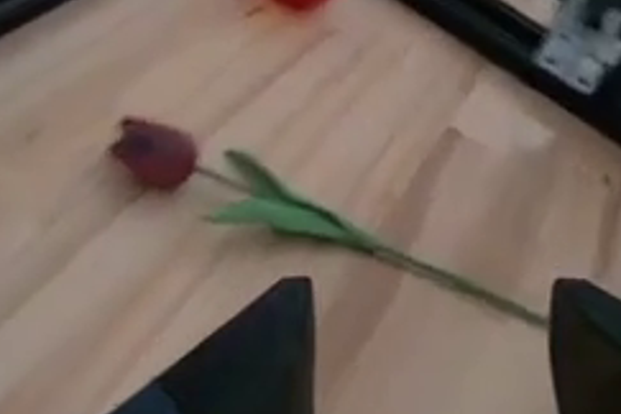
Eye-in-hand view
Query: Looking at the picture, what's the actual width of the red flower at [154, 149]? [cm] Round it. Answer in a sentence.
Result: In reality, the red flower at [154, 149] is 4 cm wide.
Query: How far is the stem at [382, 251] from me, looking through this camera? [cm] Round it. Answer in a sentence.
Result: By my estimate, the stem at [382, 251] is 50 cm from the camera.
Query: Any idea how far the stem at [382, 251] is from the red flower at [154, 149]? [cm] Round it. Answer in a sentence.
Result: The estimated distance from the red flower at [154, 149] to the stem at [382, 251] is 15 cm.
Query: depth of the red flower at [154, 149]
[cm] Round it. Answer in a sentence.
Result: The estimated depth of the red flower at [154, 149] from the camera is 45 cm.
